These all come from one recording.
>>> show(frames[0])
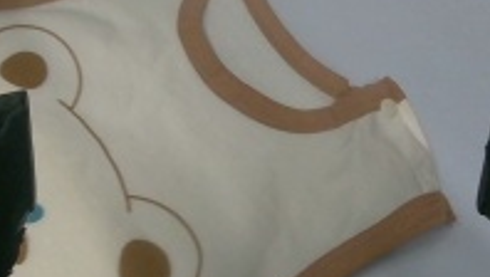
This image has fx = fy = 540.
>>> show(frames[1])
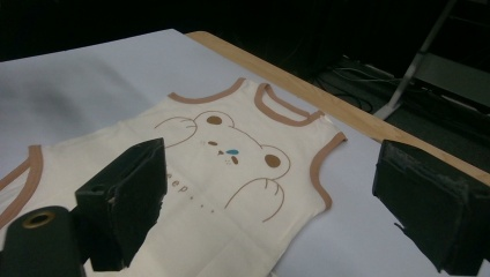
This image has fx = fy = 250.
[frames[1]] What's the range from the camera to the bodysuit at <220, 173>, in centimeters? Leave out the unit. 30.1
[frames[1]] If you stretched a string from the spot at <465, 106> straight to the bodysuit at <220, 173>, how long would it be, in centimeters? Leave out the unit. 213.8
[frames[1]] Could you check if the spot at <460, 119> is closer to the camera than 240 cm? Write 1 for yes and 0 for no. 1
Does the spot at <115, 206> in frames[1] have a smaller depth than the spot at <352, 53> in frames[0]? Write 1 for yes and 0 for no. 1
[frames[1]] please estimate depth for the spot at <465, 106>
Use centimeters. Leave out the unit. 173.5
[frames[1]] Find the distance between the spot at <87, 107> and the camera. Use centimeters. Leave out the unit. 37.2
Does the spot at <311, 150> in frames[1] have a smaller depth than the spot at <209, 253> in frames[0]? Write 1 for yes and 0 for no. 0
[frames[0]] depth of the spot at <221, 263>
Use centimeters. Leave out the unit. 21.2
